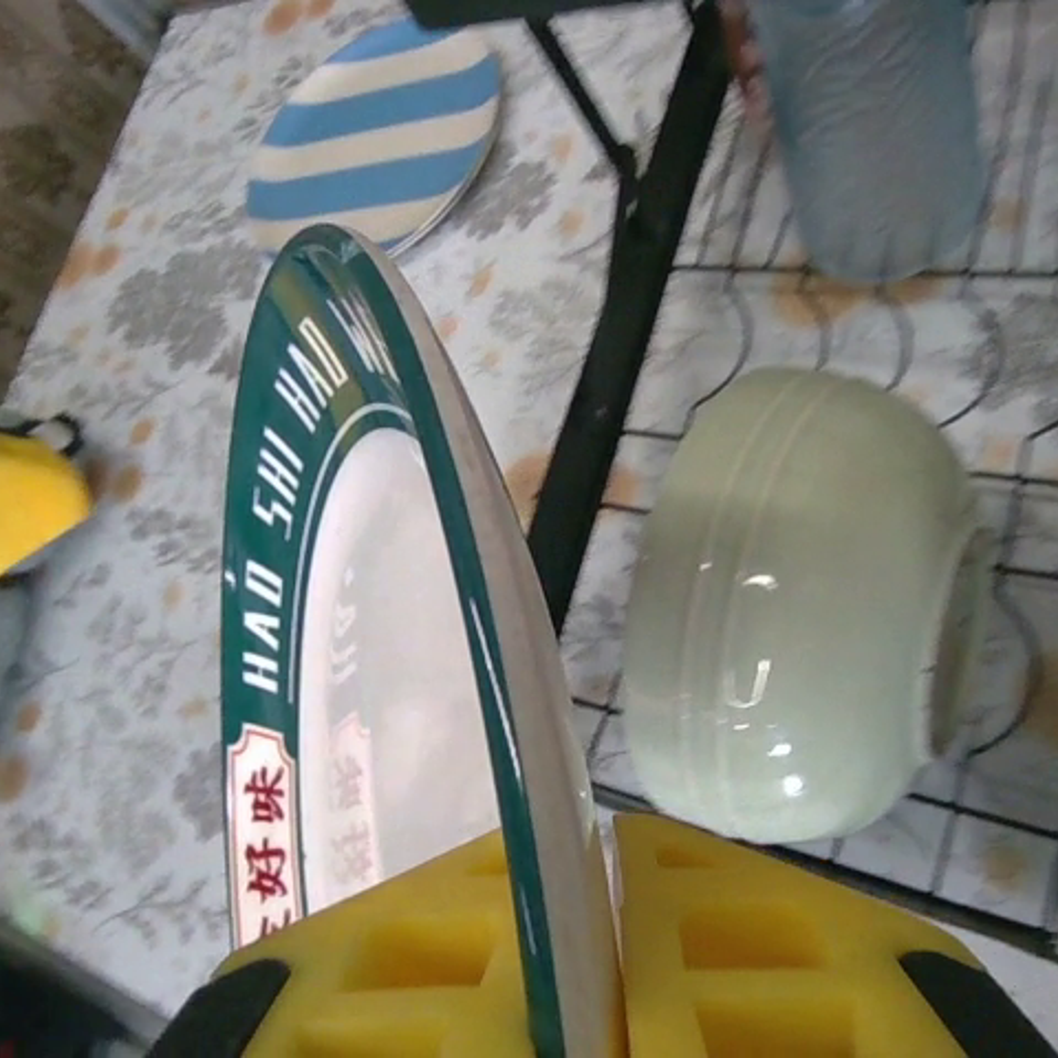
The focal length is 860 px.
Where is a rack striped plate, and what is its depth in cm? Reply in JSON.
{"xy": [384, 133], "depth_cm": 57.5}
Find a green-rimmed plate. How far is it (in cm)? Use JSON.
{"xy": [393, 695], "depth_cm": 18.2}
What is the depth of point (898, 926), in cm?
6.6
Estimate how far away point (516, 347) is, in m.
0.485
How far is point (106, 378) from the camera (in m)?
0.636
